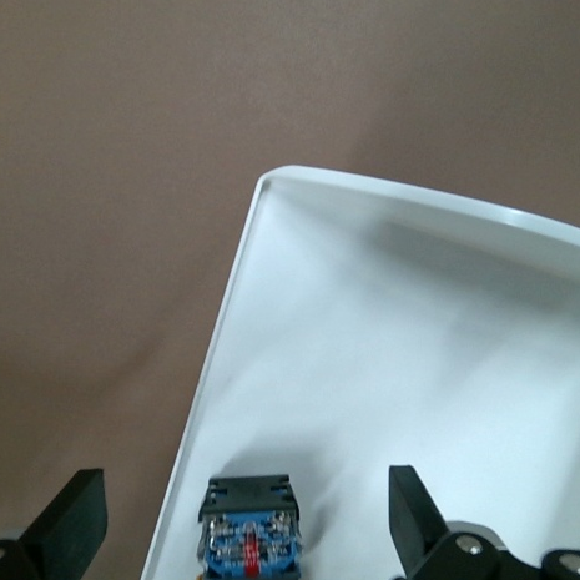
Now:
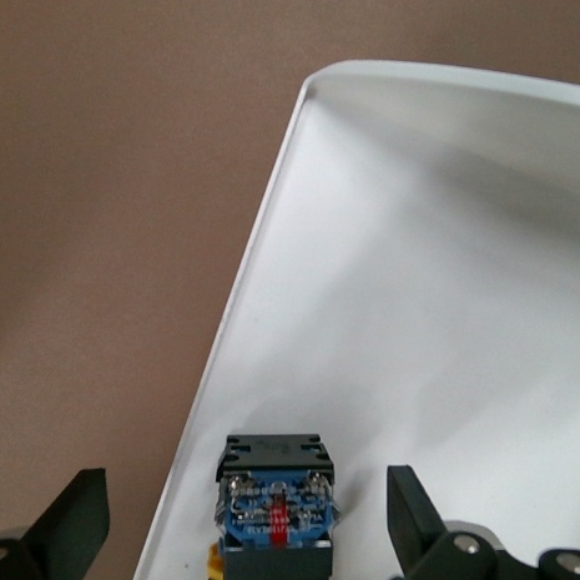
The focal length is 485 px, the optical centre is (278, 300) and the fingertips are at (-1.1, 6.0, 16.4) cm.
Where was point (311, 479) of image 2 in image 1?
[277, 518]
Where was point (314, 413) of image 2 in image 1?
[283, 456]
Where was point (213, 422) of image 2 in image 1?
[197, 465]
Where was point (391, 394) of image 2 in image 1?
[351, 437]
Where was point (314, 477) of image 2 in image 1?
[280, 516]
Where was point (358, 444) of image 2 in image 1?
[322, 482]
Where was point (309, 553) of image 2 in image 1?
out of view
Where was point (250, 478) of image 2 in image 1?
[225, 520]
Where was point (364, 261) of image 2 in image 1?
[321, 327]
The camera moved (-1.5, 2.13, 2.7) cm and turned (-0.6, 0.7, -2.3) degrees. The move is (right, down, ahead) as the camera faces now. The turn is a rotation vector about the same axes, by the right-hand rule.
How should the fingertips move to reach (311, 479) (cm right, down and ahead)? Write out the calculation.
In image 1: (277, 518)
Lens distortion: small
Corrected for the turn = (277, 518) rotated by (0.6, -0.7, 2.3) degrees = (262, 512)
Disparity in x = 262 - 311 = -49 px
Pixels from centre = 262 - 278 = -16 px
Depth = (focal length · move right - pixels from centre · move ahead) / disparity = (485 · (-1.5) - (-16) · 2.7) / (-49) = (-727.5 - (-43.2)) / (-49) = -684.3 / (-49) = 14.0 cm
Right of the camera = (x - centre x) · depth / focal length = (311 - 278) · 14.0 / 485 = 1.0 cm
Down from the camera = (y - centre y) · depth / focal length = (479 - 300) · 14.0 / 485 = 5.2 cm
Offset = (right, down, depth) - fingertips = (1.0, 5.2, 14.0) - (-1.1, 6.0, 16.4) = (2.1, -0.8, -2.4) cm
Would the fingertips close on that exact spot? maybe
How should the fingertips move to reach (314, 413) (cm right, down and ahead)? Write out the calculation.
In image 1: (283, 456)
Lens distortion: small
Corrected for the turn = (283, 456) rotated by (0.6, -0.7, 2.3) degrees = (271, 450)
Disparity in x = 271 - 314 = -43 px
Pixels from centre = 271 - 278 = -7 px
Depth = (focal length · move right - pixels from centre · move ahead) / disparity = (485 · (-1.5) - (-7) · 2.7) / (-43) = (-727.5 - (-18.9)) / (-43) = -708.6 / (-43) = 16.5 cm
Right of the camera = (x - centre x) · depth / focal length = (314 - 278) · 16.5 / 485 = 1.2 cm
Down from the camera = (y - centre y) · depth / focal length = (413 - 300) · 16.5 / 485 = 3.8 cm
Offset = (right, down, depth) - fingertips = (1.2, 3.8, 16.5) - (-1.1, 6.0, 16.4) = (2.3, -2.2, 0.1) cm
Would the fingertips close on that exact spot? no
